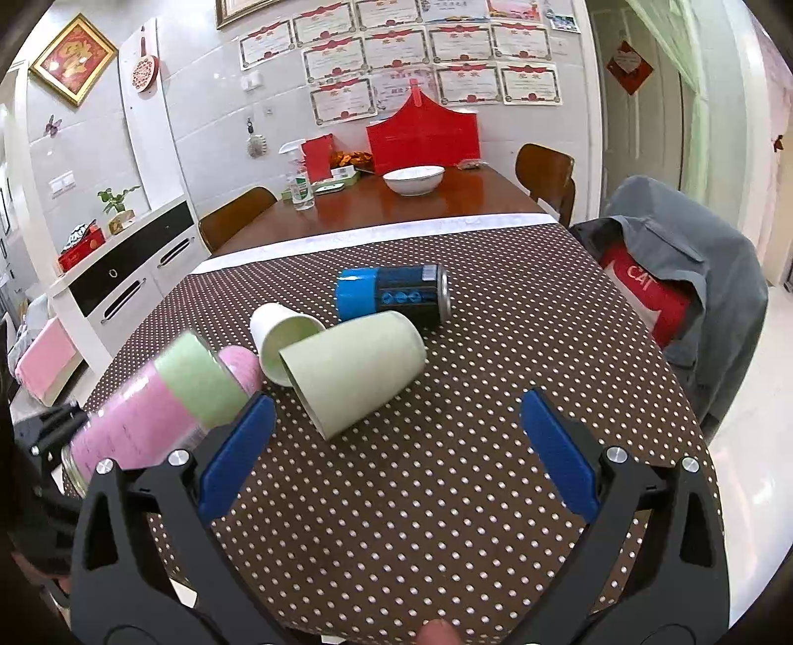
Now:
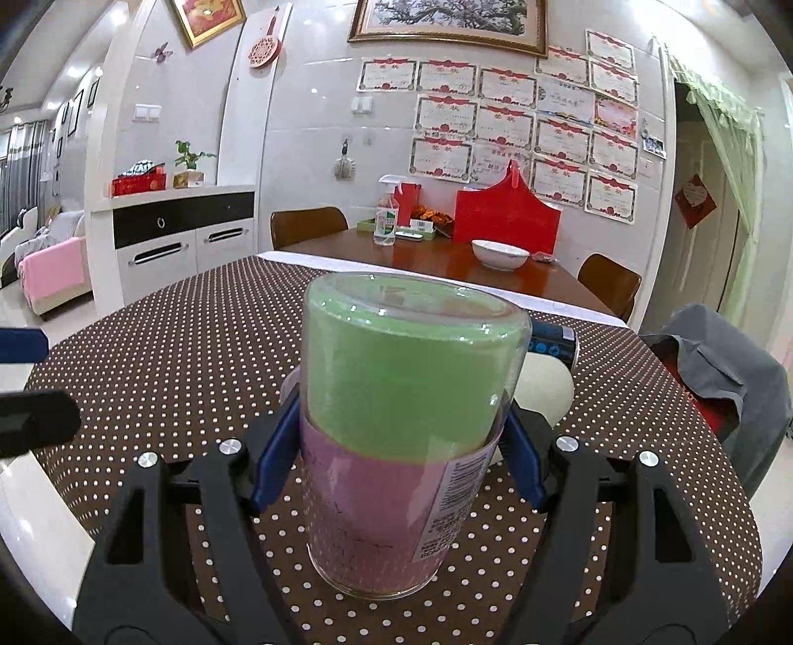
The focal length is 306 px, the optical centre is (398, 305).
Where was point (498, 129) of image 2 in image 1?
[390, 54]
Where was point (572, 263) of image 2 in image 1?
[507, 158]
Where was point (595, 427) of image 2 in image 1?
[479, 362]
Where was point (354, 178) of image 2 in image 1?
[269, 151]
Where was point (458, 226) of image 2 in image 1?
[377, 161]
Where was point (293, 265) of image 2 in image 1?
[222, 269]
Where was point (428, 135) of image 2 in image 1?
[323, 84]
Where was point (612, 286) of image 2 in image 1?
[547, 173]
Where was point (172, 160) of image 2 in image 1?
[101, 212]
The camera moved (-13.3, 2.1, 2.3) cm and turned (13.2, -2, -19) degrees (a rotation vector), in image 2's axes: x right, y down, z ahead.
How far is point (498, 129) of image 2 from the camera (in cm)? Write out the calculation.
Same point in image 1: (390, 54)
Lens distortion: too large to triangulate
Depth ≈ 113.4 cm
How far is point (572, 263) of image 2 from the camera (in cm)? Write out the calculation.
Same point in image 1: (507, 158)
Lens distortion: too large to triangulate
Depth ≈ 124.5 cm
